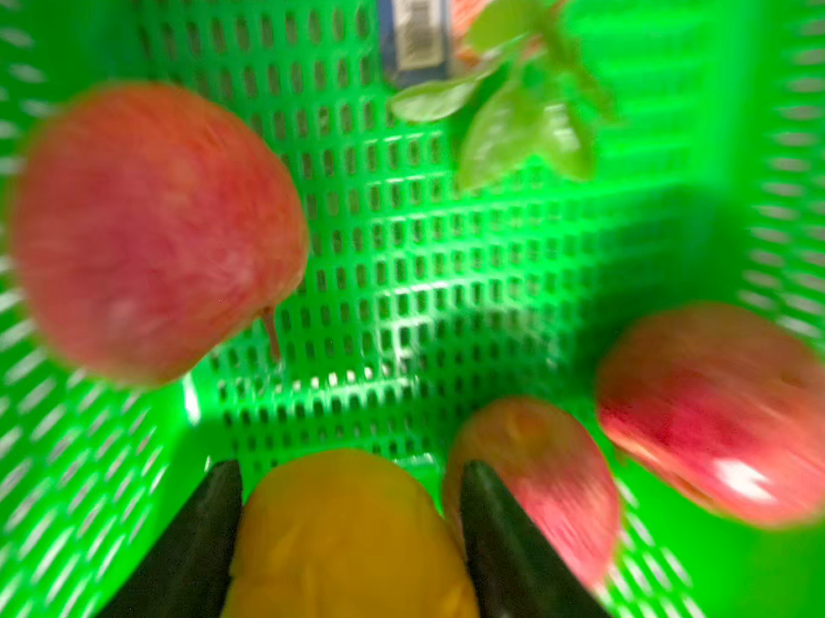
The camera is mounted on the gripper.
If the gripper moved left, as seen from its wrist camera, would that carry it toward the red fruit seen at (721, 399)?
no
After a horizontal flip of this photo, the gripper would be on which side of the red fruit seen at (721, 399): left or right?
right
